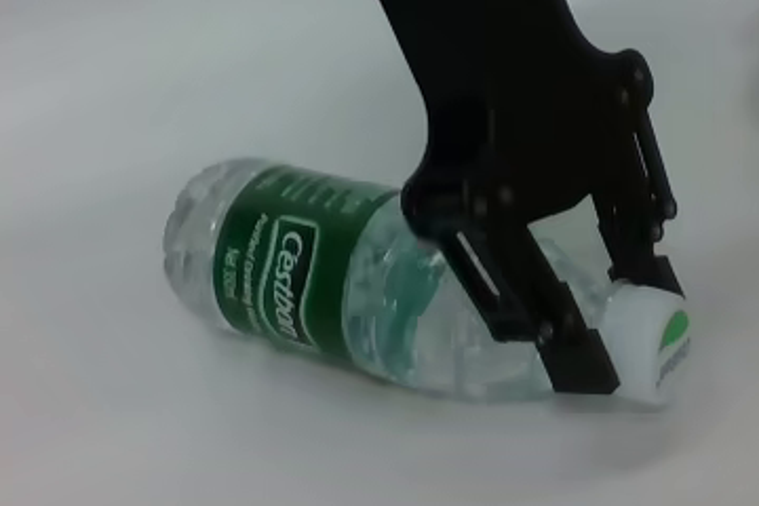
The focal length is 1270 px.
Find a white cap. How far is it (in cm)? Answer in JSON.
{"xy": [654, 351], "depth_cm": 36.5}
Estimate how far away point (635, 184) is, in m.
0.364
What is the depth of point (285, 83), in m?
0.607
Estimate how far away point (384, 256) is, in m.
0.394
